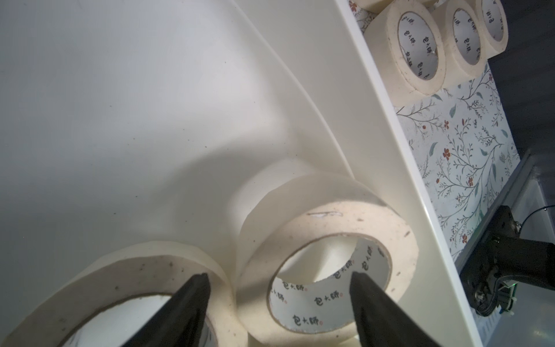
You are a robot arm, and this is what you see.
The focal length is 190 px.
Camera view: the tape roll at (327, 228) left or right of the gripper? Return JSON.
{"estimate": "right"}
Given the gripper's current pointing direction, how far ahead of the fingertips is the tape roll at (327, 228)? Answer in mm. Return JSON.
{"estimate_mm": 14}
